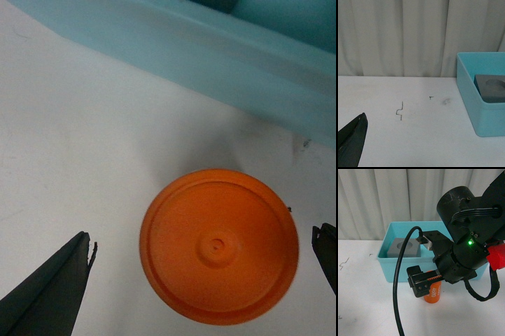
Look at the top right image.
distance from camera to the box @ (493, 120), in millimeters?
378 millimeters

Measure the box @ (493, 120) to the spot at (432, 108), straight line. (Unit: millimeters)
164 millimeters

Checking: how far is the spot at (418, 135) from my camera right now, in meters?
0.416 meters

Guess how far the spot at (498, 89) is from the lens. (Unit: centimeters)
43.6 centimeters

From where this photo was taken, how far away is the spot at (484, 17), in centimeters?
48.6 centimeters

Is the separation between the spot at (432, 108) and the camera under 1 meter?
yes

